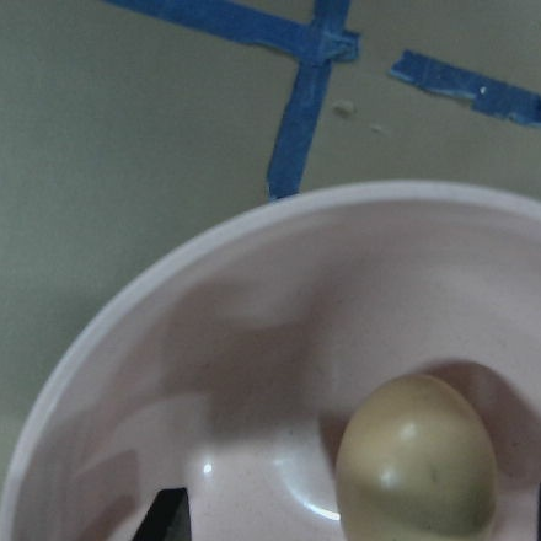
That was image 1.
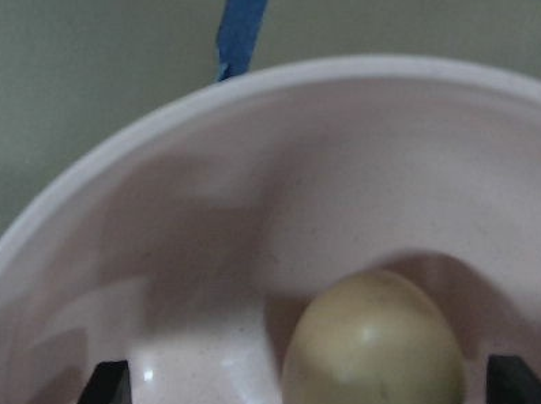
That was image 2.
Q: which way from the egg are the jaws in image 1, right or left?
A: left
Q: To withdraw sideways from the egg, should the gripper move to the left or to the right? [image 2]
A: left
